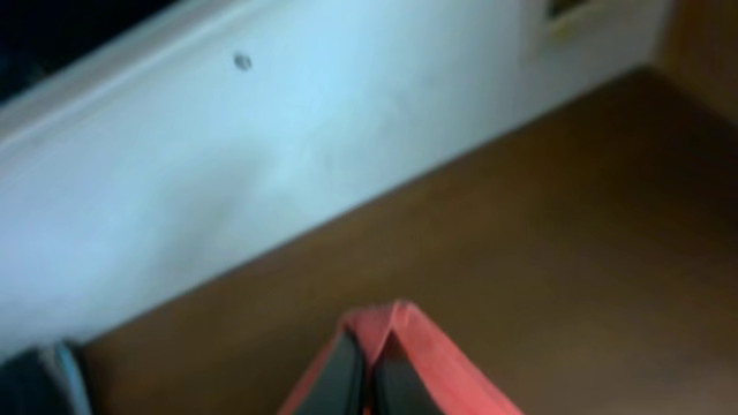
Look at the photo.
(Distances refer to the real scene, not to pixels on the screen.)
<question>What distance separates point (x=619, y=58) from point (x=622, y=142)?</question>
<answer>Roughly 15.4 centimeters</answer>
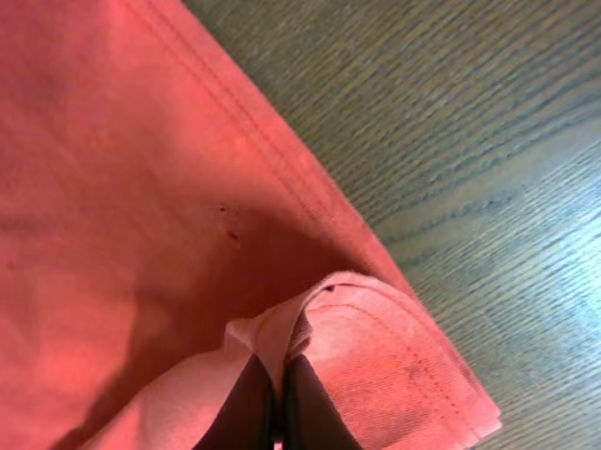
<question>What distance separates point (x=326, y=221) from point (x=248, y=283)?</question>
<answer>Roughly 4.1 centimeters</answer>
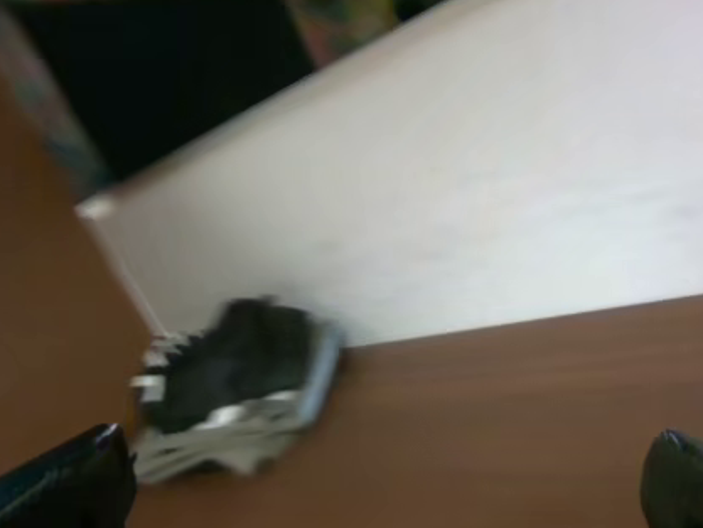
<question>What distance separates point (x=172, y=311) from point (x=83, y=43)?</question>
<answer>Roughly 50.7 centimeters</answer>
